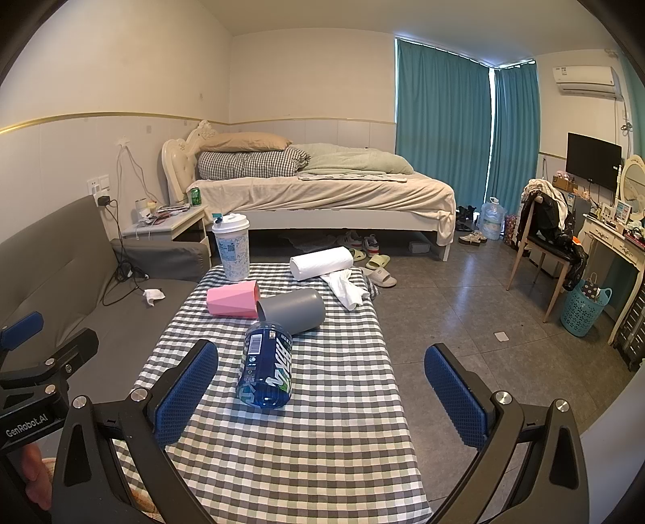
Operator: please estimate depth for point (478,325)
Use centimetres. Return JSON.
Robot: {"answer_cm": 113.6}
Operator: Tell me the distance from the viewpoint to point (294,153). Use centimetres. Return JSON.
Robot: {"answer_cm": 172.4}
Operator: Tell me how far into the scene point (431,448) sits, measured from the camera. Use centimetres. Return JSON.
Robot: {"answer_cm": 60.0}
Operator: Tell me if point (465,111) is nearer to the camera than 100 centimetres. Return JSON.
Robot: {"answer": false}
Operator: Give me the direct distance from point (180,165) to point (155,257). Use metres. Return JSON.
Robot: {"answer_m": 0.960}
